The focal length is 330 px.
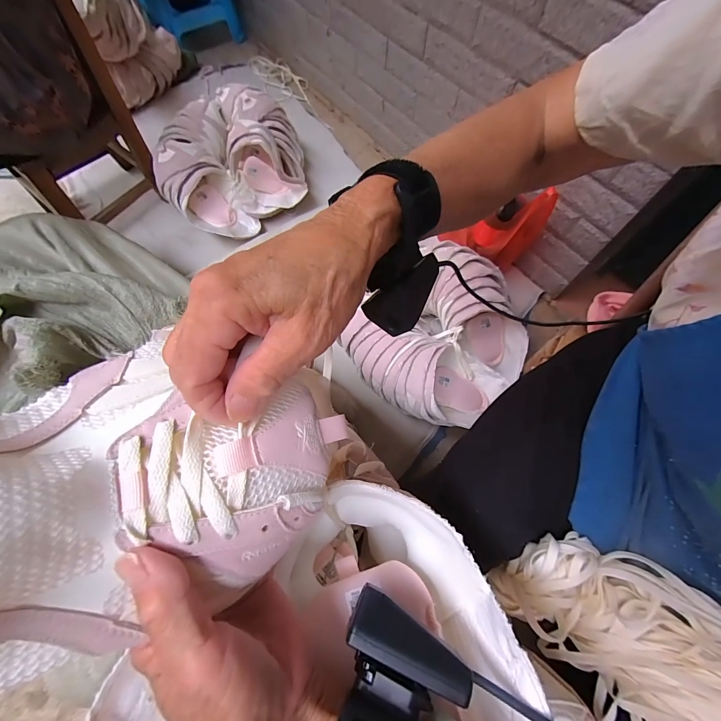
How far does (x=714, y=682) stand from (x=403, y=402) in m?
0.445

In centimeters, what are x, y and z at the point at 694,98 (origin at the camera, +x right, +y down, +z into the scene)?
(17.3, -13.6, 17.3)

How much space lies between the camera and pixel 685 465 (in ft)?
0.854

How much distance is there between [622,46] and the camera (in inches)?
7.64

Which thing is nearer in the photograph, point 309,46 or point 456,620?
point 456,620

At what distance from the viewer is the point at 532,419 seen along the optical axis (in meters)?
0.349

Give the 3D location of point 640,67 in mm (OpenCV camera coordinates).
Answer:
(154, -161, 183)

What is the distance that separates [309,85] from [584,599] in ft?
5.105

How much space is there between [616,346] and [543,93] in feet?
0.920

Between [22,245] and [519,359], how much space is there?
1026 mm

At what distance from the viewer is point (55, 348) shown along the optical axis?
0.530 m

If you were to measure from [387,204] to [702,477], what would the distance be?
0.976ft

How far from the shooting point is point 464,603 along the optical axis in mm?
224

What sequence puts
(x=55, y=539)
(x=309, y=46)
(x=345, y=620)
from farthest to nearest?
(x=309, y=46)
(x=345, y=620)
(x=55, y=539)

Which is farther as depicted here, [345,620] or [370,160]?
[370,160]

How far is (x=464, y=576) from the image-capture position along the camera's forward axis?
0.223m

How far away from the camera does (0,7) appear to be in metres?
0.553

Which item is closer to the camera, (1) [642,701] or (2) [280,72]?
(1) [642,701]

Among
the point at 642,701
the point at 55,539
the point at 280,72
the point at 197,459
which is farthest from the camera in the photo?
the point at 280,72

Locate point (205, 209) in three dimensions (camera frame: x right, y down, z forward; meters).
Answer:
(-0.396, -0.387, 0.853)

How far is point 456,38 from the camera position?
67.3cm

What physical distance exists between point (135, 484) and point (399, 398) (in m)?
0.511

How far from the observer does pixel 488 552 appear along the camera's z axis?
32.2cm
